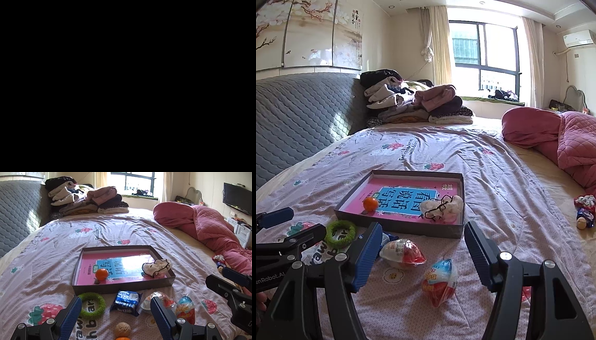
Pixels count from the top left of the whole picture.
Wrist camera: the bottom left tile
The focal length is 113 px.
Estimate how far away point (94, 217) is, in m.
0.917
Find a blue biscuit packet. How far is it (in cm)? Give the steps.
Pixel: (126, 302)
Opposite edges: (114, 299), (138, 305)
Size in pixels = √((138 - 114)² + (305 - 299)²) = 25 px
True size ≈ 5.5 cm
Distance from the camera = focal length × true size / size in pixels = 113 × 5.5 / 25 = 24.9 cm
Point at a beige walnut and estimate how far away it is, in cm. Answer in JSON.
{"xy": [122, 329], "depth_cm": 20.0}
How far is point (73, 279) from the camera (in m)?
0.301
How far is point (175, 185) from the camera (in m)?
2.246
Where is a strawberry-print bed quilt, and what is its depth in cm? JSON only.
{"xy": [46, 271], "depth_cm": 35.1}
